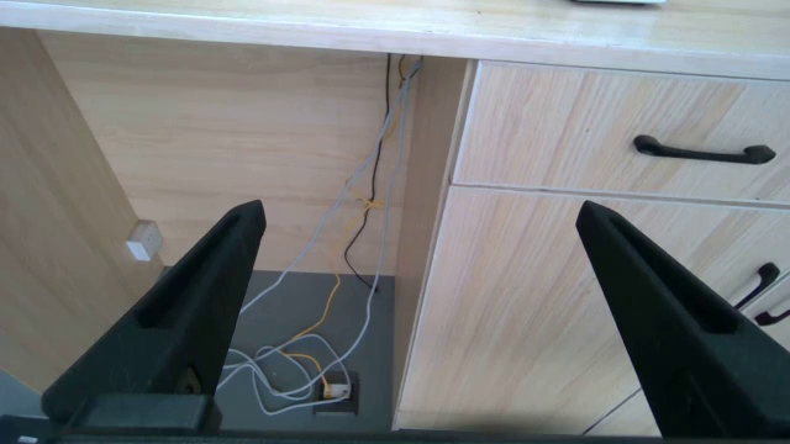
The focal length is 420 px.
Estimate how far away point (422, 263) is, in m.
0.55
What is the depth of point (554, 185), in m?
0.41
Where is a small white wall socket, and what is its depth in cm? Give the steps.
Pixel: (143, 241)
Edges: (134, 260), (155, 223)
Size in pixels = √((155 - 134)² + (260 - 223)²) = 43 px
Actual size ≈ 11.4 cm
Depth = focal length · actual size / size in pixels = 420 · 11.4 / 43 = 111.3 cm
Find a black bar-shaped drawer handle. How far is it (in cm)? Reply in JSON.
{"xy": [704, 152], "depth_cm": 36.3}
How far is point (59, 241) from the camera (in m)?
0.92
